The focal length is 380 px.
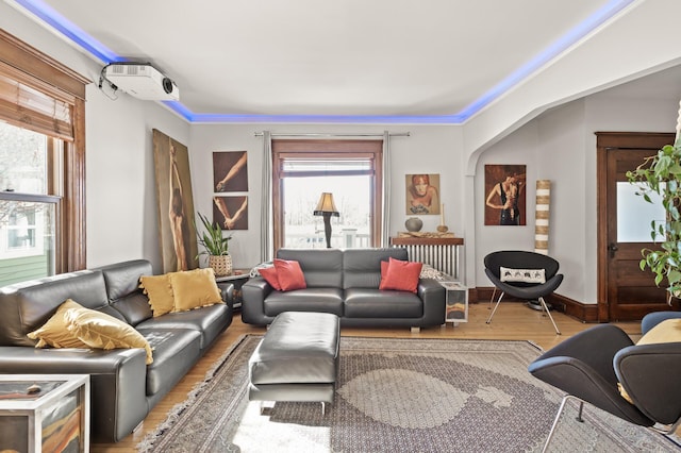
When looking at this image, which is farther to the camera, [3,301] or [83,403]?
[3,301]

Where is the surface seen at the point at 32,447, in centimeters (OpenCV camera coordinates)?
(-124, 89, 154)

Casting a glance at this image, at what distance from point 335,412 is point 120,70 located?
3.27m

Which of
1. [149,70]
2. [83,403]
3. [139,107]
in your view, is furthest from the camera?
[139,107]

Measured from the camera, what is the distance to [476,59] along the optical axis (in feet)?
11.5

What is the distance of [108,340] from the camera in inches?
85.2

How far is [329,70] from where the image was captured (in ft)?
12.3

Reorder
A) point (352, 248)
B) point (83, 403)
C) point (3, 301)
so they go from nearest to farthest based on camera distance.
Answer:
point (83, 403), point (3, 301), point (352, 248)

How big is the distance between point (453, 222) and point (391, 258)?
1513mm

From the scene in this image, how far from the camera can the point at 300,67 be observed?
12.0ft

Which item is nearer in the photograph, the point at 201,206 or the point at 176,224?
the point at 176,224

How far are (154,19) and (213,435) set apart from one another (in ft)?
9.26

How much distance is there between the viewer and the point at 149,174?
4289mm

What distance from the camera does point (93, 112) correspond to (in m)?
3.30

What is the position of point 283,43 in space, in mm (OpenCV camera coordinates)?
(-470, -1515, 3143)

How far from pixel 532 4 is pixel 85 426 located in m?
3.63

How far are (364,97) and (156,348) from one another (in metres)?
3.47

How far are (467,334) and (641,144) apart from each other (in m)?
3.05

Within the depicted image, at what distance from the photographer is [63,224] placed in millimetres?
3012

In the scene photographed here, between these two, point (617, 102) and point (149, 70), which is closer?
point (149, 70)

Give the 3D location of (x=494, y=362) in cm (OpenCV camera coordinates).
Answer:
(131, 116, 325)

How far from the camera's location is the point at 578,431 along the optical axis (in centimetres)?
222

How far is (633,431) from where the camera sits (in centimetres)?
225
